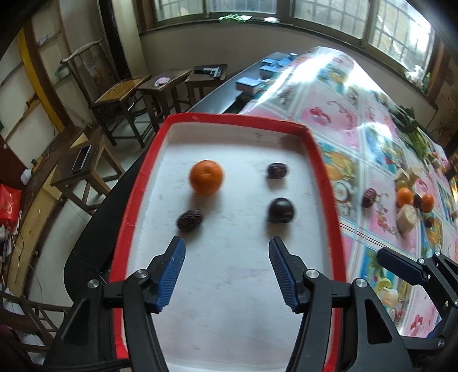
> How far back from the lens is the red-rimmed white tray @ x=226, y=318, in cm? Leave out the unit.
12.7
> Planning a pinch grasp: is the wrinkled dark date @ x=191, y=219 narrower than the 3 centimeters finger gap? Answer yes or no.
Yes
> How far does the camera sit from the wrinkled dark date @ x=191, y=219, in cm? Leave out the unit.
16.0
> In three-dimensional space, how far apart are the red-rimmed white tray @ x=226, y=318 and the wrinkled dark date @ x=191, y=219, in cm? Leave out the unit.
9.7
